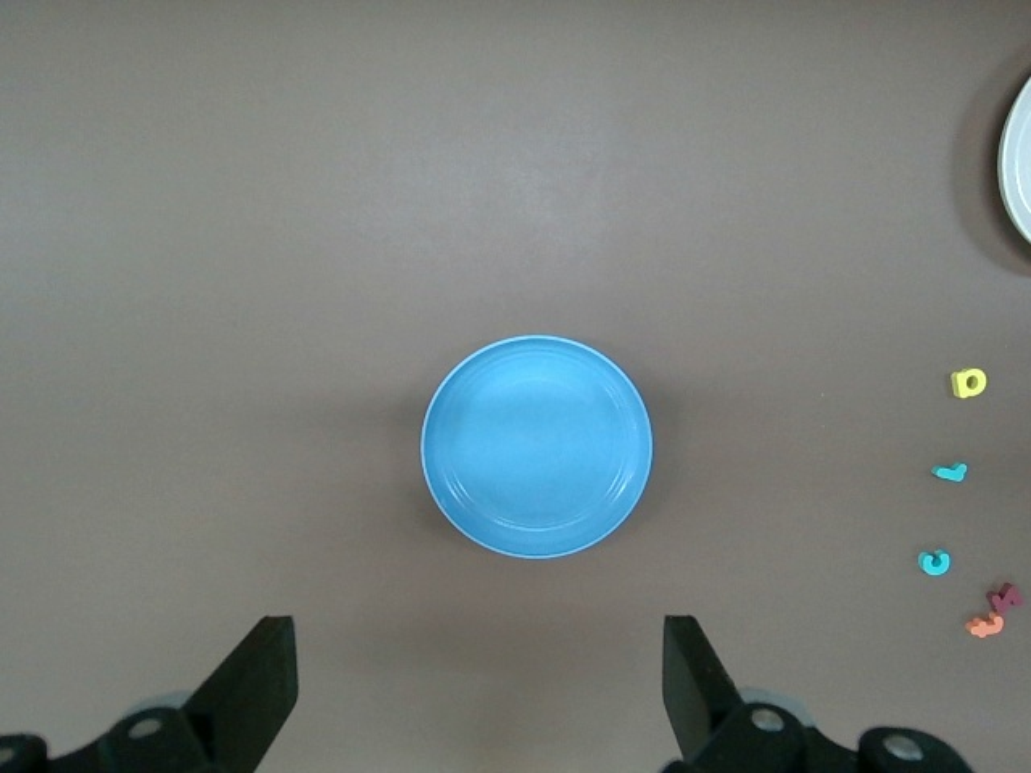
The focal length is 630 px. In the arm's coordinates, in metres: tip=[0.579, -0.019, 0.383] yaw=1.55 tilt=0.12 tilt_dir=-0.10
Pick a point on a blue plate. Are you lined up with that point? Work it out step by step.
Blue plate: at (535, 430)
Spot straight below the gripper: (512, 374)
Error right in the picture ≈ 0.020 m
Error up in the picture ≈ -0.051 m
Picture right, in the arm's axes = (cos(yaw), sin(yaw)) = (cos(1.55), sin(1.55)) = (0.021, 1.000)
Picture up, in the arm's axes = (-sin(yaw), cos(yaw)) = (-1.000, 0.021)
Move = error right · picture right + error up · picture up = 0.020 · (0.021, 1.000) + (-0.051) · (-1.000, 0.021) = (0.051, 0.019) m
New position = tip + move = (0.579, -0.019) + (0.051, 0.019) = (0.630, 0.000) m
Length of the move = √(0.051² + 0.019²) = 0.054 m
Lined up (within 0.02 m)? 0.054 ≥ 0.02, so no
